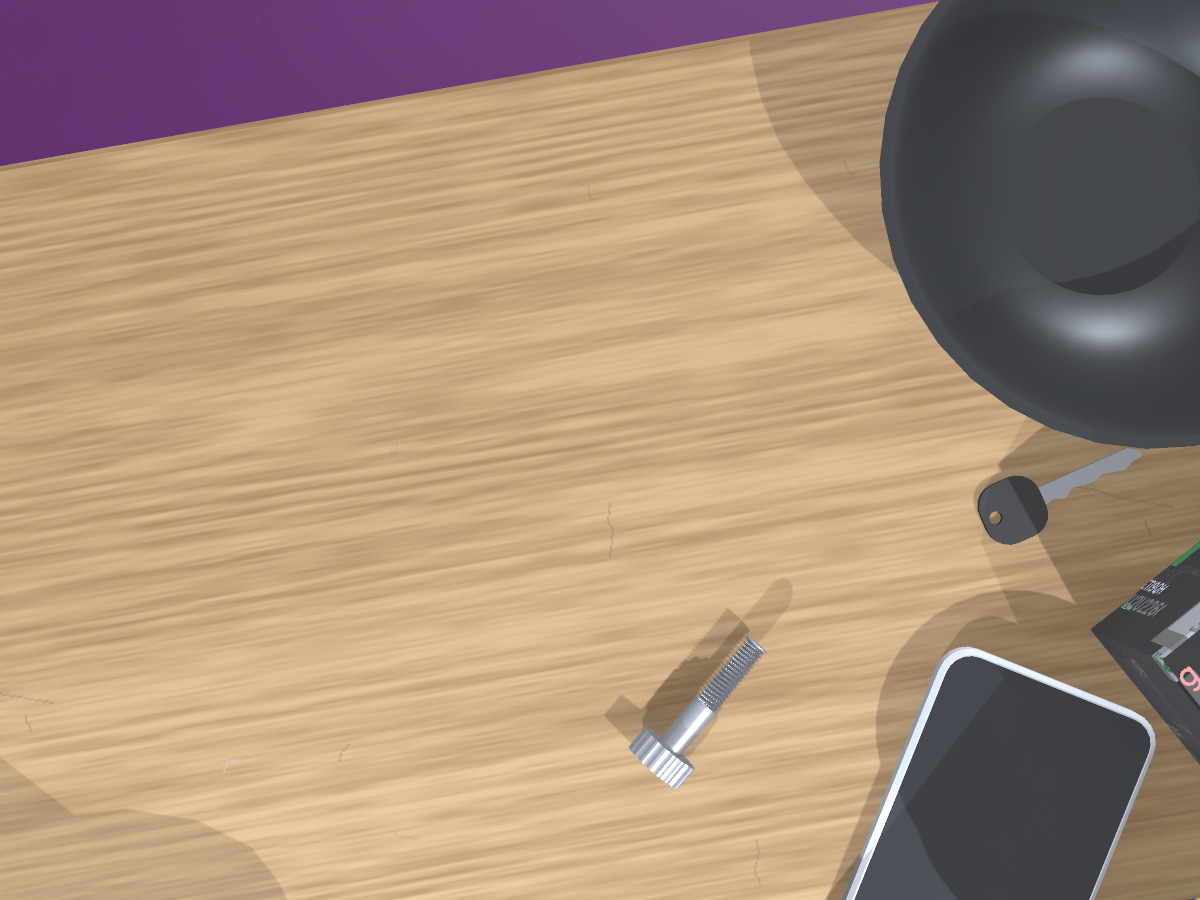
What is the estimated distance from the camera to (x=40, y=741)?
0.577 meters

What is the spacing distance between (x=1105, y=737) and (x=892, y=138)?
0.192 meters

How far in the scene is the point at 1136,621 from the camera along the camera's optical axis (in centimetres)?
54.9

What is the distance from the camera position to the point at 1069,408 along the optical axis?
0.536 metres

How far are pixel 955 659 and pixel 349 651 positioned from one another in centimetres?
18.2

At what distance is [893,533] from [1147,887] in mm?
132

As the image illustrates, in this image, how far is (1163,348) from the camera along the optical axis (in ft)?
1.843

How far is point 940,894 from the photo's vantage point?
22.43 inches

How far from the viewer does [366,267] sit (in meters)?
0.575

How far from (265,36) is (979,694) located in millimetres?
882

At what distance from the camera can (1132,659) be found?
0.545 metres

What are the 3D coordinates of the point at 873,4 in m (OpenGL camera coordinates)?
(0.186, 0.303, -1.300)

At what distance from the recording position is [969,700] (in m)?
0.569

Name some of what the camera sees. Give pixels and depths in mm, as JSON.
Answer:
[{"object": "key", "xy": [1032, 500], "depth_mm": 573}]

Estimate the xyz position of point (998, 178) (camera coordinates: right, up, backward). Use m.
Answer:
(0.119, 0.081, -0.570)
